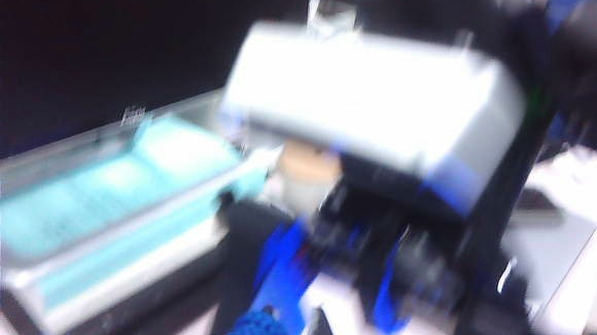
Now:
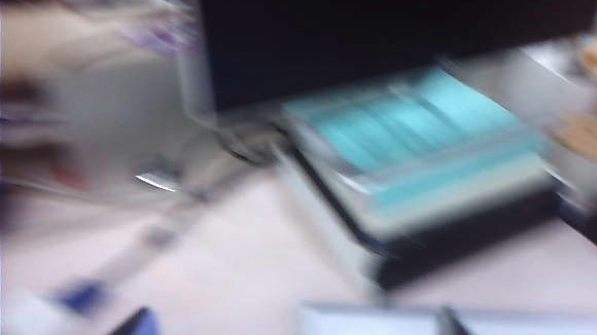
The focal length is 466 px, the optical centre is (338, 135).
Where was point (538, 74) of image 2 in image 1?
hidden
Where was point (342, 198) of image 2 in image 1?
[17, 294]
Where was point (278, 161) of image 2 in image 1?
out of view
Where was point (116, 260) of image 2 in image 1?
out of view
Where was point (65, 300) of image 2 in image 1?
out of view
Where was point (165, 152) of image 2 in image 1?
out of view
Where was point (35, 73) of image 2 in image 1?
out of view
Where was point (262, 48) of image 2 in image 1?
out of view
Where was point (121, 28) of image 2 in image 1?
out of view
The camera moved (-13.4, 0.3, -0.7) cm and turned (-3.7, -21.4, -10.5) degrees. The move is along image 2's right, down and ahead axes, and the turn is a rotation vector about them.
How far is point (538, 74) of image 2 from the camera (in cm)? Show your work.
In image 1: hidden, so can't triangulate
Depth: about 68.9 cm
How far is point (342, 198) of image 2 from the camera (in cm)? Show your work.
In image 1: (17, 294)
Lens distortion: small
Without the rotation = (17, 294) rotated by (3.7, 21.4, 10.5) degrees = (215, 203)
Shift in x = 215 - 342 = -127 px
Pixels from centre = 215 - 338 = -123 px
Depth = (focal length * move right - pixels from centre * move ahead) / shift = (466 * (-13.4) - (-123) * (-0.7)) / (-127) = (-6244.4 - 86.1) / (-127) = -6330.5 / (-127) = 49.8 cm
